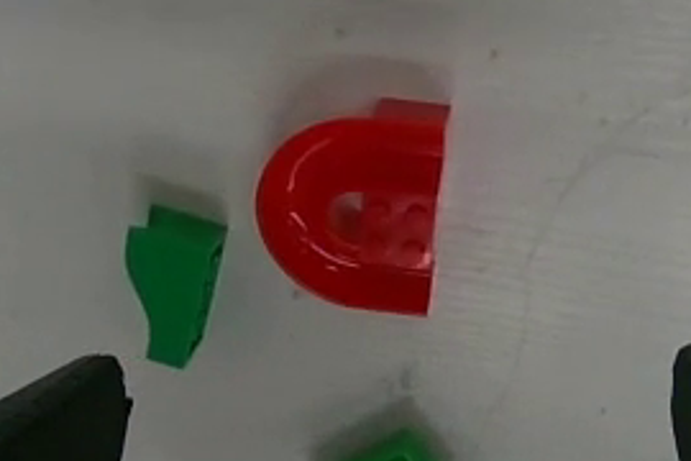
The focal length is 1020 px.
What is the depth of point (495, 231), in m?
0.23
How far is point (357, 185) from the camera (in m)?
0.22
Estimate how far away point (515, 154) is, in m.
0.23
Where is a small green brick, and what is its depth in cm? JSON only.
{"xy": [175, 257], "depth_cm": 22.5}
